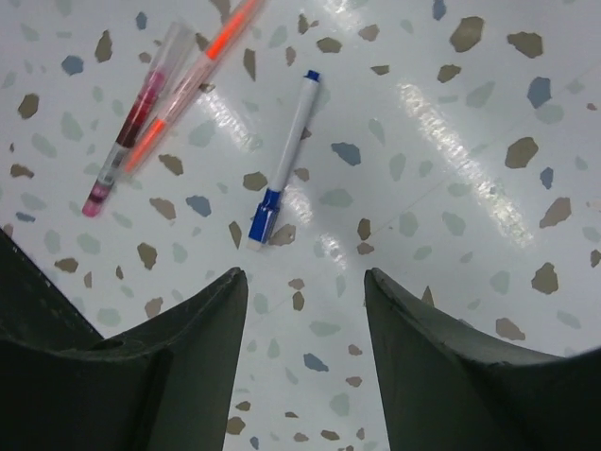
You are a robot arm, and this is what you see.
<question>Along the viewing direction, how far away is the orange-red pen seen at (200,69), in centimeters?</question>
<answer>22.1 cm</answer>
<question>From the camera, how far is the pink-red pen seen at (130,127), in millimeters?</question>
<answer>236 mm</answer>
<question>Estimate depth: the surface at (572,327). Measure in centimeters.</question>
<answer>22.0 cm</answer>
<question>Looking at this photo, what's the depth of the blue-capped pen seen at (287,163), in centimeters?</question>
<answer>22.7 cm</answer>
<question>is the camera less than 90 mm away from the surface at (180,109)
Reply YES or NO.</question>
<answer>NO</answer>
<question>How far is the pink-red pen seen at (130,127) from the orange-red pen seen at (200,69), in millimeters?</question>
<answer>59 mm</answer>
